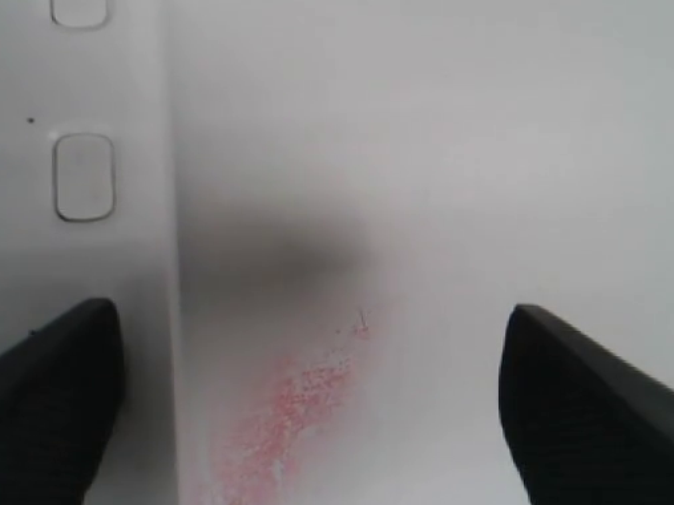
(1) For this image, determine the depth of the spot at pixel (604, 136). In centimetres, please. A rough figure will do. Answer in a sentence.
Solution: Seen from the camera, the spot at pixel (604, 136) lies at a depth of 18 cm.
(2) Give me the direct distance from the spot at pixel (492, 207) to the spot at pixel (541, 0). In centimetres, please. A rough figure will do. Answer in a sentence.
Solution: As the crow flies, the spot at pixel (492, 207) to the spot at pixel (541, 0) is 6 cm.
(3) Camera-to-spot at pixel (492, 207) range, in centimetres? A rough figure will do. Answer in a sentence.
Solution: The distance between the lens and the spot at pixel (492, 207) is 17 cm.
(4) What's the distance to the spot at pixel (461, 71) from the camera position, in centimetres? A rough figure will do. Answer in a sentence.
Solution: From the viewpoint of this photo, the spot at pixel (461, 71) is 17 cm away.
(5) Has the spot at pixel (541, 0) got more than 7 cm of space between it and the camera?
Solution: yes
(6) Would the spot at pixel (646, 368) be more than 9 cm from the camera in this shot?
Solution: yes
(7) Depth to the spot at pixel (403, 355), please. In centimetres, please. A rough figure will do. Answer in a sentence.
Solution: The spot at pixel (403, 355) is at a depth of 16 cm.
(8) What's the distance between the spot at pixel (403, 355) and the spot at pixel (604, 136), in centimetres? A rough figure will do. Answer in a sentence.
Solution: Going straight from the spot at pixel (403, 355) to the spot at pixel (604, 136) covers 8 cm.
